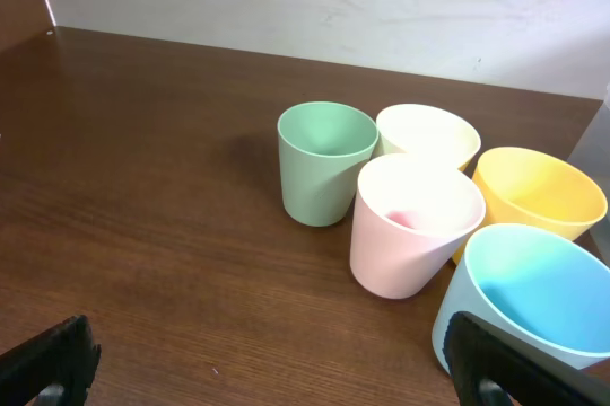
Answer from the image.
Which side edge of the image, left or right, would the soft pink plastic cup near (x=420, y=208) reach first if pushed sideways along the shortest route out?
right
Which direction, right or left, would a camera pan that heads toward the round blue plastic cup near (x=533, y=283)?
right
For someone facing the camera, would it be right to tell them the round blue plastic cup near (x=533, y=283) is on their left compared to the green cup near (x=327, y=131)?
yes
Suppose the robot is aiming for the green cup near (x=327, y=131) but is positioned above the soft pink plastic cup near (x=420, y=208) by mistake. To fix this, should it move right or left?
left
